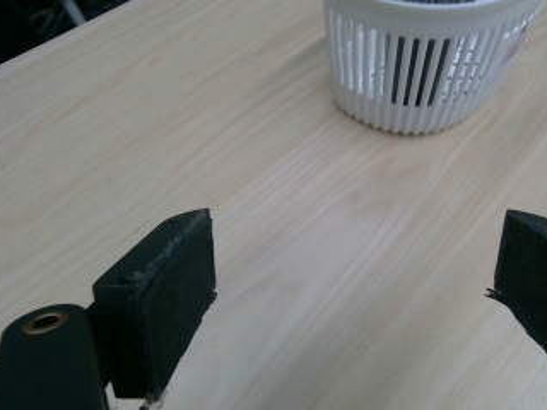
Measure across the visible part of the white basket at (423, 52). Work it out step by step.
Real size ≈ 11.6 cm
Edges: (332, 66), (508, 66)
Apparent size = 508 − 332 = 176 px
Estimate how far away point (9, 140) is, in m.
0.292
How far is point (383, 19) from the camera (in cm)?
19.5
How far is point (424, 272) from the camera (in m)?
0.216
